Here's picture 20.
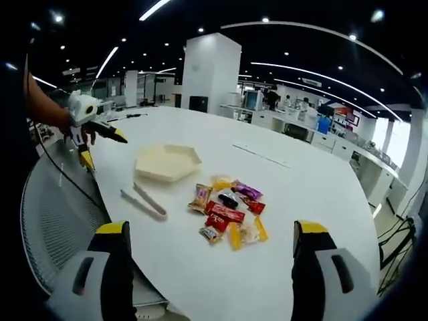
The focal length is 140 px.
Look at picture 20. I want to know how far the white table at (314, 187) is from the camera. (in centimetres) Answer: 40.4 centimeters.
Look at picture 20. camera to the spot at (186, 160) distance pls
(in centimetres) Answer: 47.9 centimeters.
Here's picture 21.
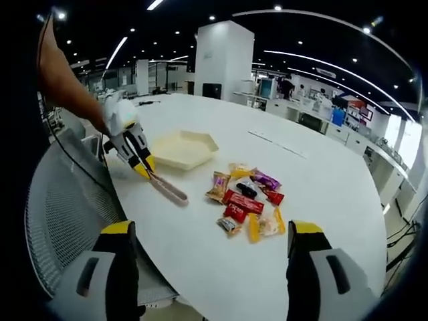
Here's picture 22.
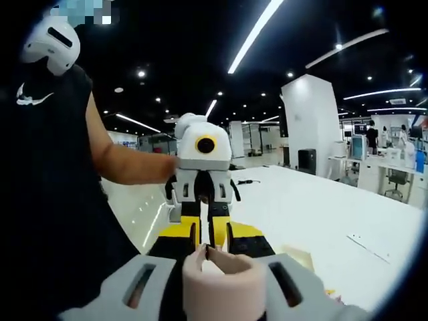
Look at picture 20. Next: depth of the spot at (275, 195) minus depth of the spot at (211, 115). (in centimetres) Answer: -103.6 centimeters.
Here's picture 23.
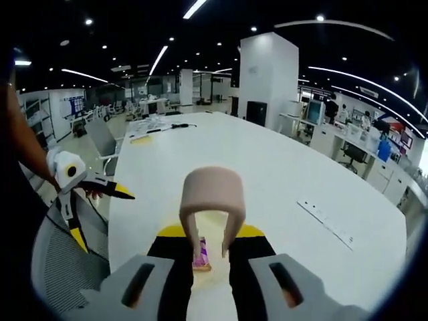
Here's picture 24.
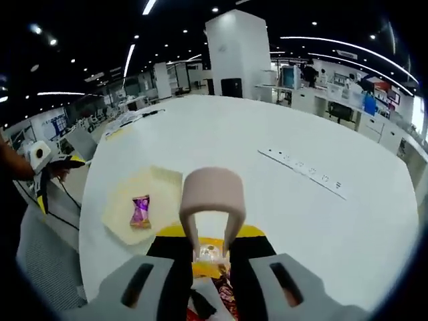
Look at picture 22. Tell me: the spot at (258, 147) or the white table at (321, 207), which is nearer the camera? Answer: The white table at (321, 207).
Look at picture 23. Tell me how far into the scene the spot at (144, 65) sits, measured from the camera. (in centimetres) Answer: 465.6 centimeters.
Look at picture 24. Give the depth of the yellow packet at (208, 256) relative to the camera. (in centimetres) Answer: 17.6 centimeters.
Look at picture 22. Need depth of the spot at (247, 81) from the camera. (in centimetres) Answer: 317.4 centimeters.
